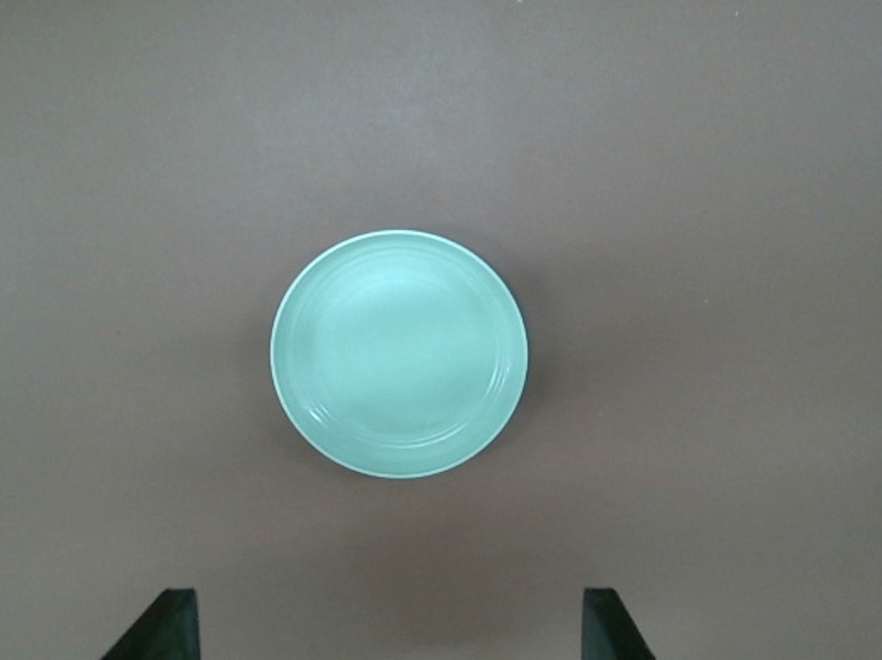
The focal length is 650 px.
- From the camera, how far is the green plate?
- The image puts the green plate at a depth of 525 millimetres.
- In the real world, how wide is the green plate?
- Measured across, the green plate comes to 197 millimetres.
